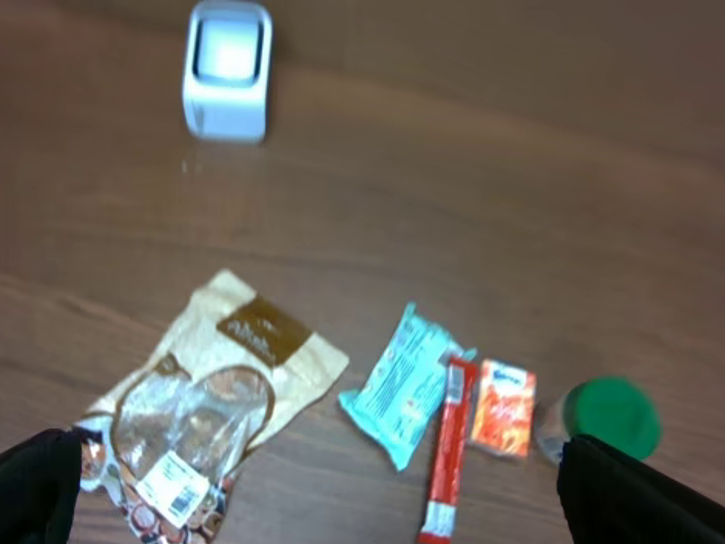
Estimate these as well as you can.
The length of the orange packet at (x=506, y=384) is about 0.08 metres.
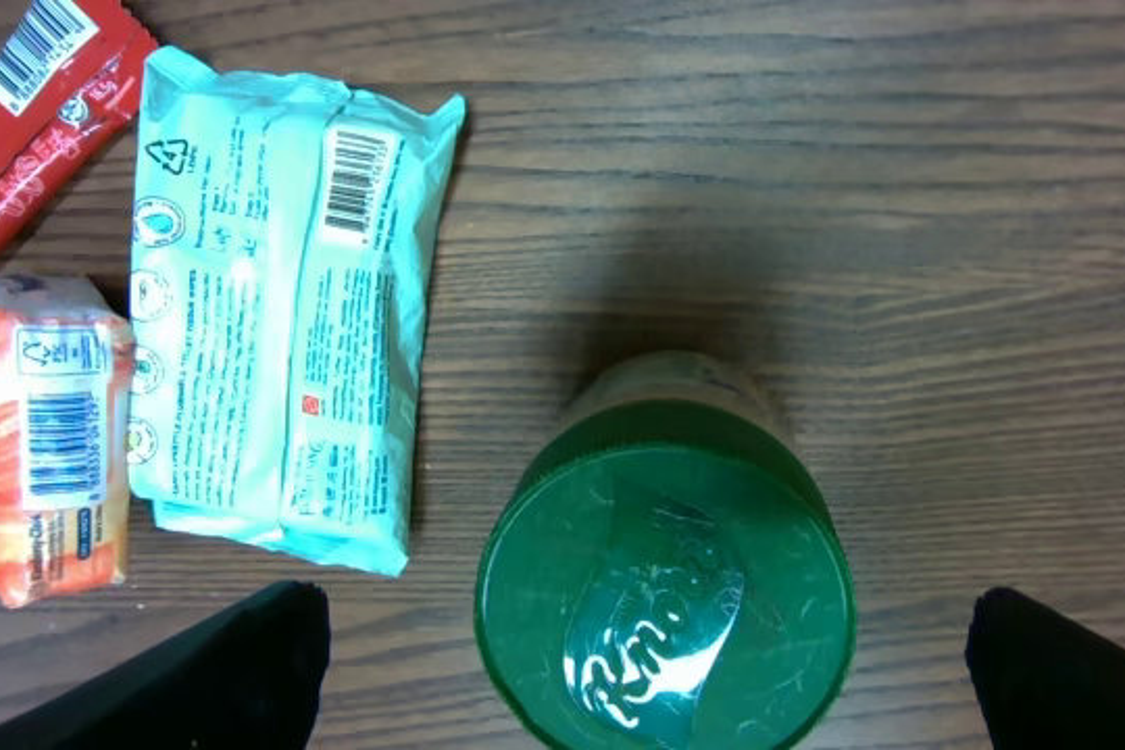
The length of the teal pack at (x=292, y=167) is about 0.13 metres.
